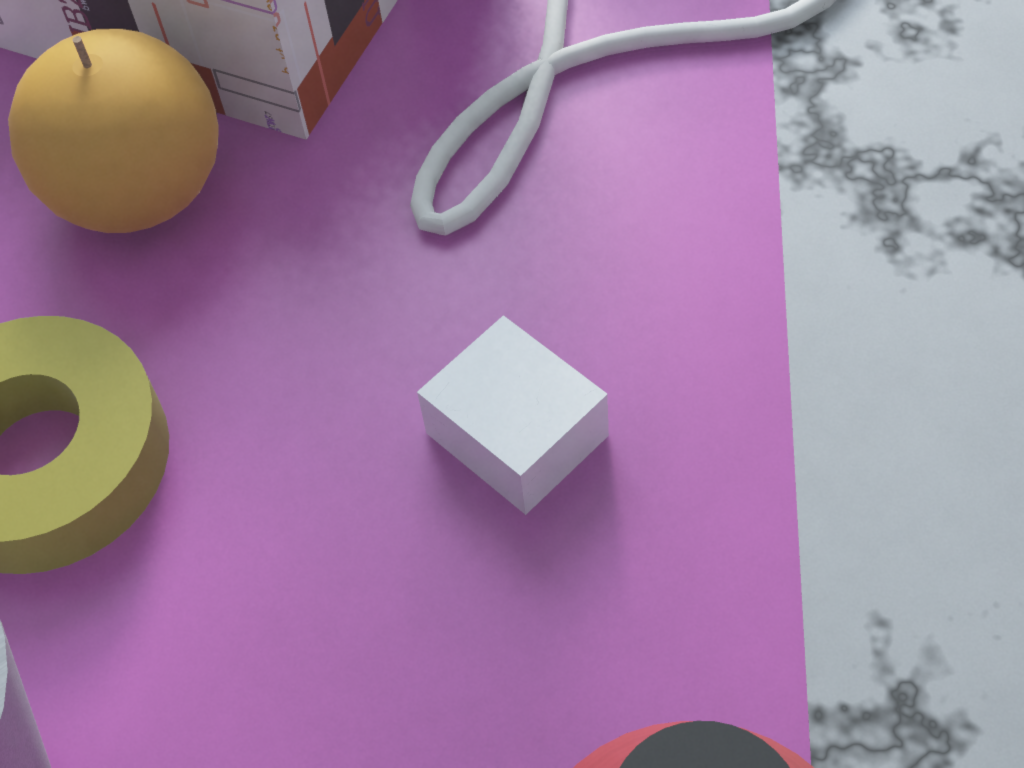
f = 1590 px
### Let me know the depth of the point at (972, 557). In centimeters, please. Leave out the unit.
40.9

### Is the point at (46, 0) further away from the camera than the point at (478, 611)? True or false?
true

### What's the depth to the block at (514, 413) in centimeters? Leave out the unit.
41.7

